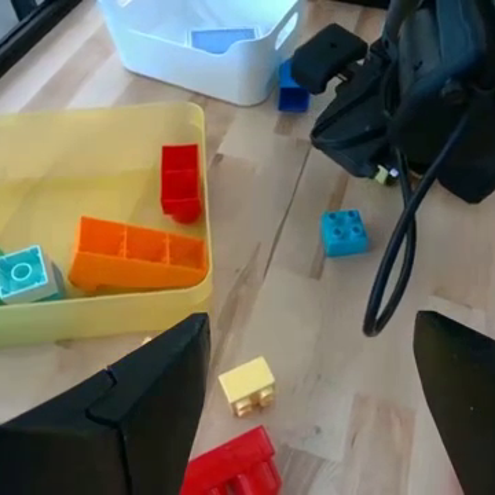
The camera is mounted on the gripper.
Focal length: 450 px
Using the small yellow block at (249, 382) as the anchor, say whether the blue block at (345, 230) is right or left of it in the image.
right
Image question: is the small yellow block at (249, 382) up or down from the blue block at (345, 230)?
down
